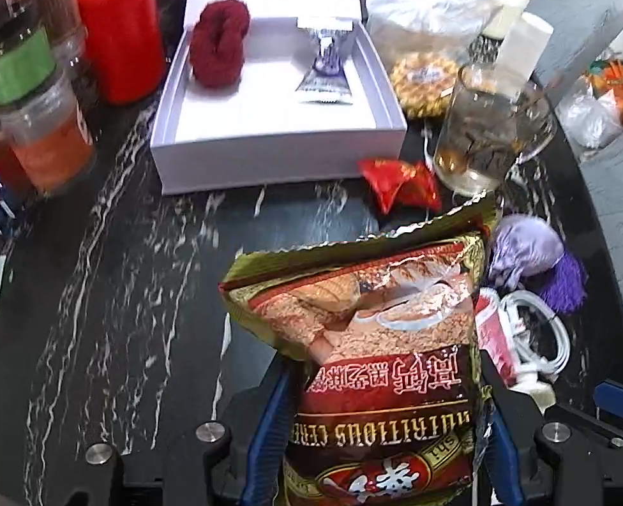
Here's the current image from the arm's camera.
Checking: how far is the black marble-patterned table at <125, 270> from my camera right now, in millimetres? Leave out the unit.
300

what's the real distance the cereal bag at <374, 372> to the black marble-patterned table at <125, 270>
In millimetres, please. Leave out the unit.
271

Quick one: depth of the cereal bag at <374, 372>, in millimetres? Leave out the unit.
90

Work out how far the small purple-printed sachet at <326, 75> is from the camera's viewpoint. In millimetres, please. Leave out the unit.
401

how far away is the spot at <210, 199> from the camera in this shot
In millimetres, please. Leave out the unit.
340

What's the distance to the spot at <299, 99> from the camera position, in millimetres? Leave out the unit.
411

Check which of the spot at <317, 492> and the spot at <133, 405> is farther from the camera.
spot at <133, 405>

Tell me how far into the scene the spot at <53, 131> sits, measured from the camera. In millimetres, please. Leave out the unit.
287

